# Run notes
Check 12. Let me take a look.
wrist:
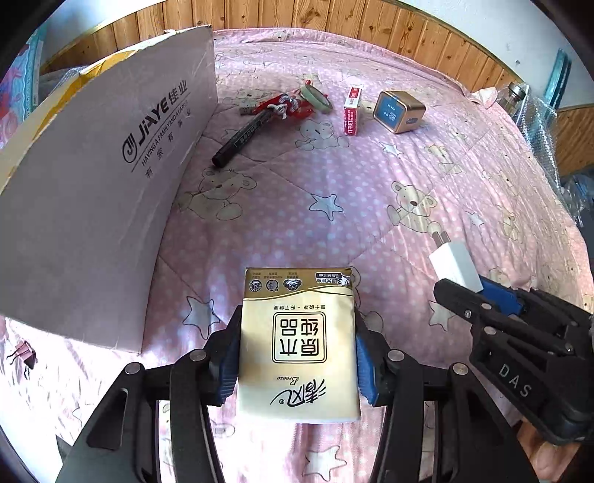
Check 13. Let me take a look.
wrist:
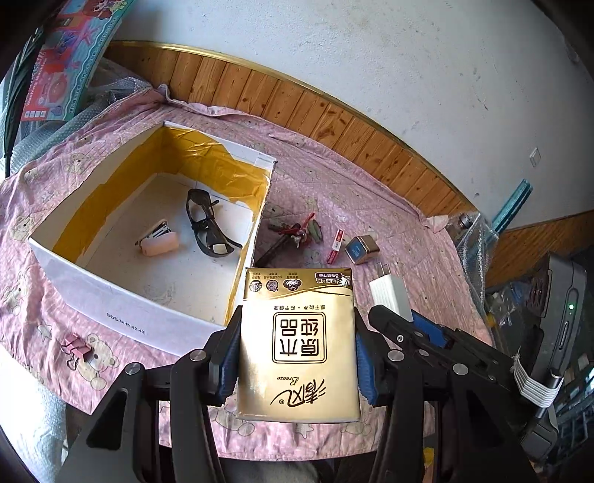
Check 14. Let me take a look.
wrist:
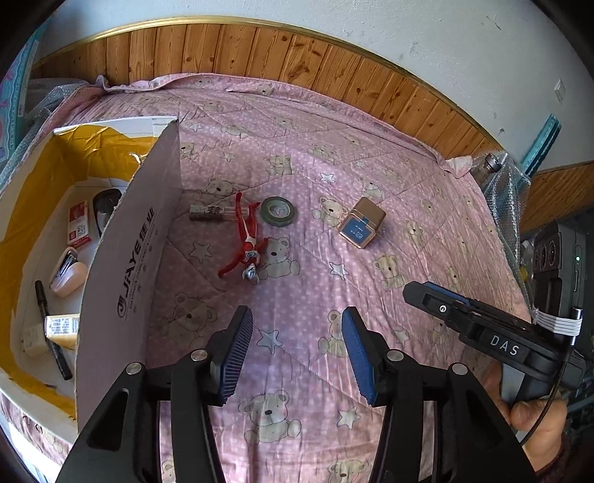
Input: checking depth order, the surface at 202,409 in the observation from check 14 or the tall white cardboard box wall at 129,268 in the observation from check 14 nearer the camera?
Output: The surface at 202,409 in the observation from check 14.
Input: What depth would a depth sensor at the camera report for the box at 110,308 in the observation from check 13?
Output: ~15.4 cm.
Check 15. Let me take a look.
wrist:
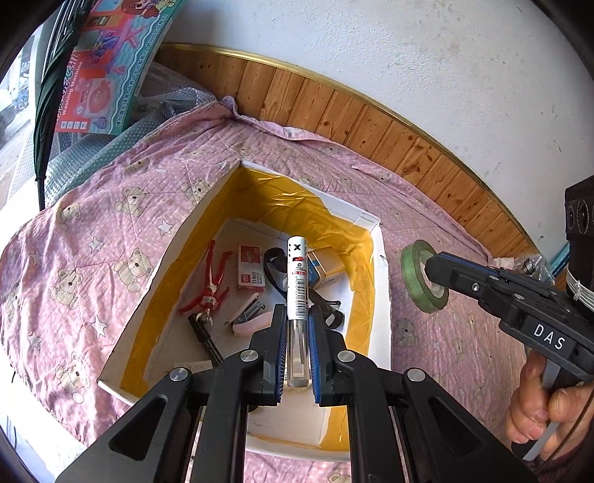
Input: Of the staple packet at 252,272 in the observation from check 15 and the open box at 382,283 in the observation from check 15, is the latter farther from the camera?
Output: No.
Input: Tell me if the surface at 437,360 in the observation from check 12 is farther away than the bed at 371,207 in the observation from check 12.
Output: No.
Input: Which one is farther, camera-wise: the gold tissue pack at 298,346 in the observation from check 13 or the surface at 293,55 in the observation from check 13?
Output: The surface at 293,55 in the observation from check 13.
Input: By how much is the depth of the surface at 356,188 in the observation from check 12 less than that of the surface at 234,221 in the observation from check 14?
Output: 10.3 cm.
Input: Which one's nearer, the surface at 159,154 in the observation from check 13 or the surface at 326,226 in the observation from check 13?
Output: The surface at 159,154 in the observation from check 13.
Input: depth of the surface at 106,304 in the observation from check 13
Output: ~14.7 cm.
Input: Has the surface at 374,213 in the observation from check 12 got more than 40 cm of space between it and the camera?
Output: No.
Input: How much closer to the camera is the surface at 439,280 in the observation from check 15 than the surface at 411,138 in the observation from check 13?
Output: 59.4 cm.
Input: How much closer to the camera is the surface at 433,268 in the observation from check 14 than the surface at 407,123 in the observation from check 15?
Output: 18.5 cm.
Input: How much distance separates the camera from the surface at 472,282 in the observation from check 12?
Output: ~12.4 cm.
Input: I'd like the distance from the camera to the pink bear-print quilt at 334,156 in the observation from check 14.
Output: ~46.7 cm.
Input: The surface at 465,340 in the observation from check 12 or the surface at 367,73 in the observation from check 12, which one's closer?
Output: The surface at 465,340 in the observation from check 12.
